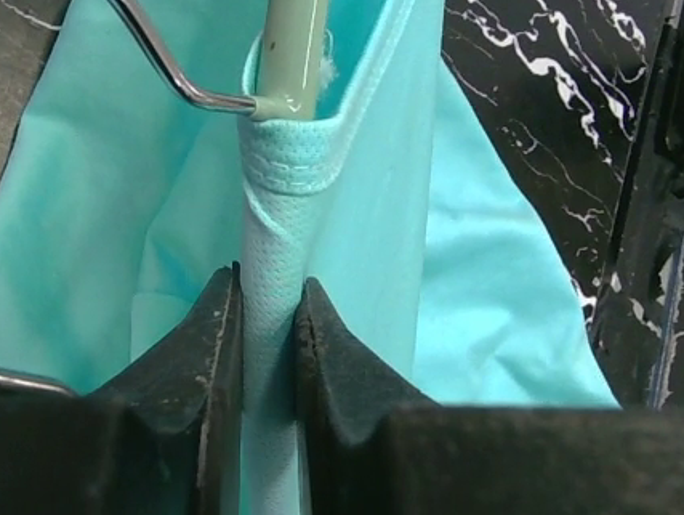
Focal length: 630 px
Query: Guess how far the spot at <250, 363> is from the lens. Roughly is fine.
Result: 12 centimetres
Query: I'm checking: the spot at <527, 366> further than 20 centimetres from the camera?
Result: yes
Query: Q: distance between the spot at <92, 20> and the spot at <71, 127>? Roughly is fine.
Result: 4 centimetres
Query: Give the depth of the spot at <604, 461> relative to the camera. Roughly is fine.
Result: 3 centimetres
Query: Could you check which is nearer to the camera, the spot at <68, 424> or the spot at <71, 127>?
Result: the spot at <68, 424>
Query: How far away from the viewer does the spot at <478, 89> sit? Roughly is fine.
Result: 37 centimetres
Query: How far from the spot at <68, 424> is the spot at <478, 89>? Roughly is fine.
Result: 37 centimetres
